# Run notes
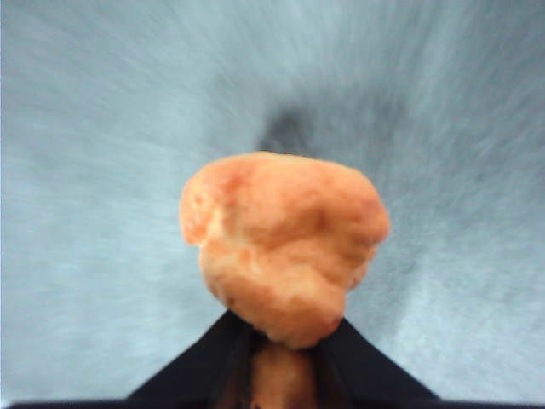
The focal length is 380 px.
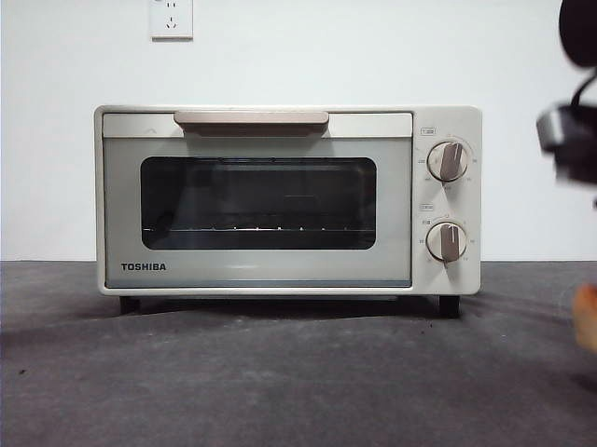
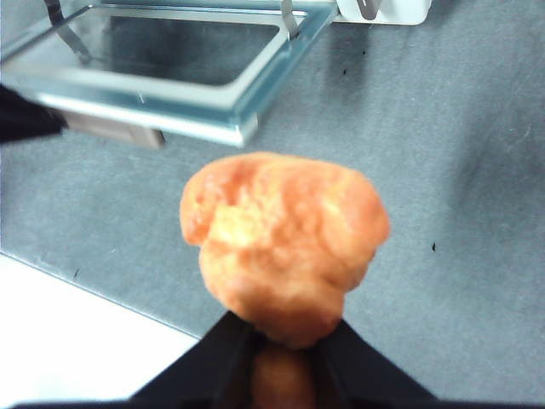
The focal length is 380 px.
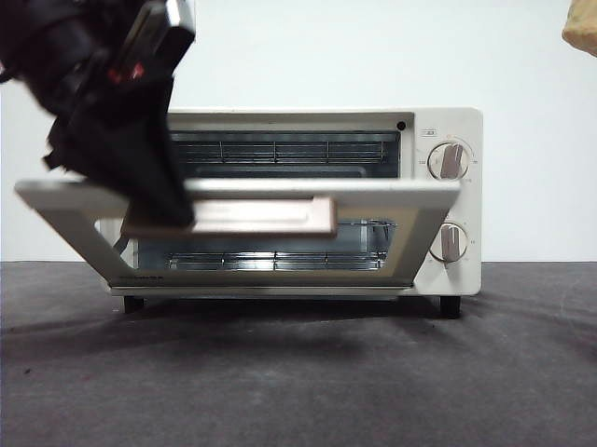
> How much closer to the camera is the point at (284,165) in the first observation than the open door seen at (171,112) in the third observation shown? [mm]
123 mm.
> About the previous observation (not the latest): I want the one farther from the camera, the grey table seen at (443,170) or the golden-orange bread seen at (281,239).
The grey table.
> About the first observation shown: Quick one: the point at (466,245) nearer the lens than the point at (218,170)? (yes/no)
No.
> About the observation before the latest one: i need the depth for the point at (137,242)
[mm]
Roughly 381 mm.
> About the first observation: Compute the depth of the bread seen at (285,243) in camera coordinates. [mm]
Roughly 88 mm.
